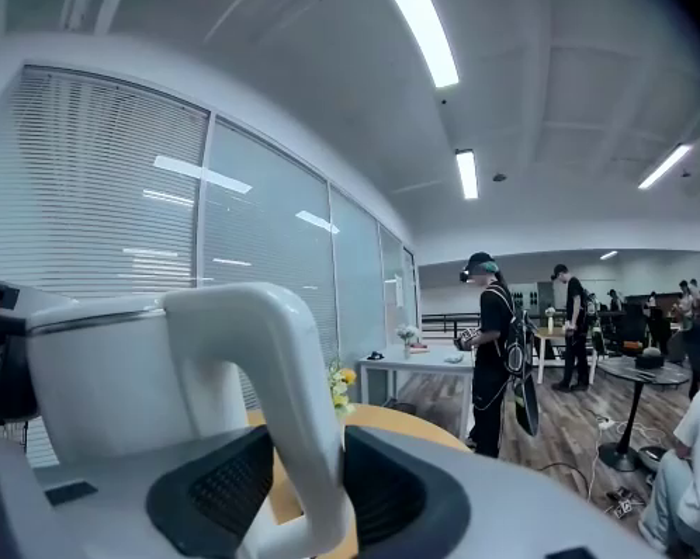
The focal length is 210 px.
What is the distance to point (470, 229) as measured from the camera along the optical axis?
390.4 cm

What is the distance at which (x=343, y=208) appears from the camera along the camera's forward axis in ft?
6.430

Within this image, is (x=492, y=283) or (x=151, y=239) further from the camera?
(x=492, y=283)

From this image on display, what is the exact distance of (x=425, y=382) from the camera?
9.637ft

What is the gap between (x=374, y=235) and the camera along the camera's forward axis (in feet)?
8.214

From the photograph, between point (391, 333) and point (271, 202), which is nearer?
point (271, 202)

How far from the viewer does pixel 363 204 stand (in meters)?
2.358

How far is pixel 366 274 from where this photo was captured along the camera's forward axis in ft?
7.114

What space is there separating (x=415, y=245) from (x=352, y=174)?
2.449 meters

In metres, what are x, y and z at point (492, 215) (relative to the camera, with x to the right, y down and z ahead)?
(2.661, -1.245, 3.741)

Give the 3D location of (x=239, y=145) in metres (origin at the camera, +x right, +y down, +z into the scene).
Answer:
(-0.600, -0.810, 1.065)

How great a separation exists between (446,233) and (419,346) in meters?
2.818

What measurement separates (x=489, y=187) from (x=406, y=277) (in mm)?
2298

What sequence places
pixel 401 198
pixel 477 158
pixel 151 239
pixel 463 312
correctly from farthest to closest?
pixel 463 312
pixel 401 198
pixel 477 158
pixel 151 239

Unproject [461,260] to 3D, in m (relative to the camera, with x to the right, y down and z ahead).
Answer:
(2.109, -0.398, 3.953)

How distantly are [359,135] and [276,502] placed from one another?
3352 millimetres

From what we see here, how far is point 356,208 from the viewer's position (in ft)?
7.215

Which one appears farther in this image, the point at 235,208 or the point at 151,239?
the point at 235,208

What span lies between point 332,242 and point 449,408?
7.185 feet

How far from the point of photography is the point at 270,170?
1.252 metres

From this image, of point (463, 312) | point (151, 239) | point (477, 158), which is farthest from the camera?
point (463, 312)

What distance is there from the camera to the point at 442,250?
4.091m

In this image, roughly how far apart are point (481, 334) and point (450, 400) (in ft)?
5.107
